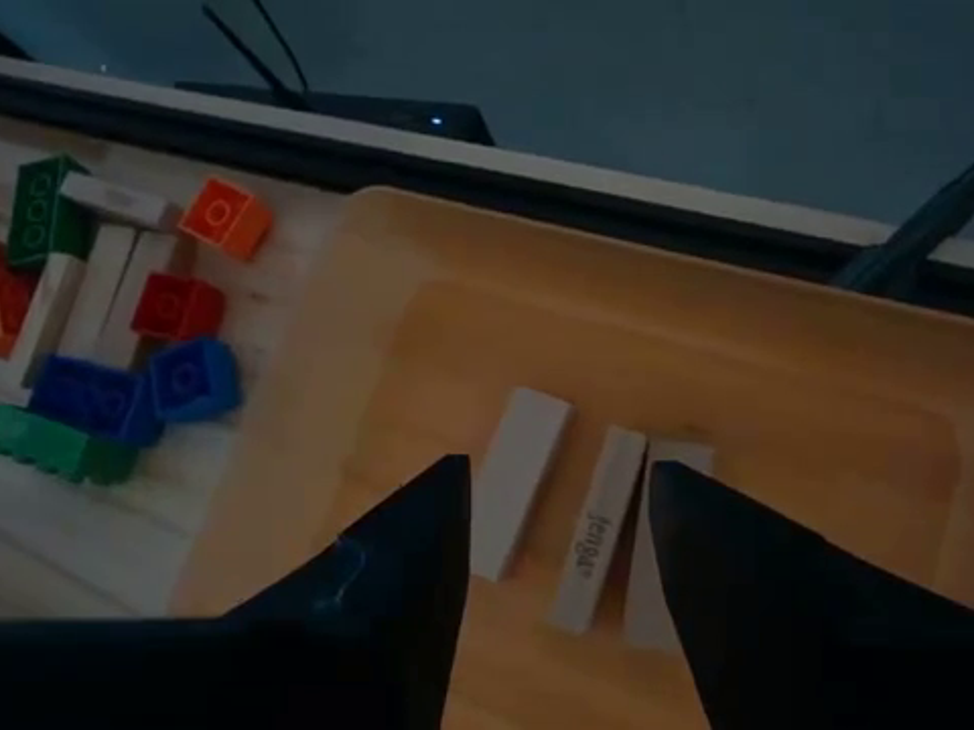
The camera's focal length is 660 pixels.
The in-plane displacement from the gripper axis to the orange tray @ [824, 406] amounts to 11.3 centimetres right and 4.8 centimetres down.
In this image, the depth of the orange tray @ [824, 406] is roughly 25.6 centimetres.
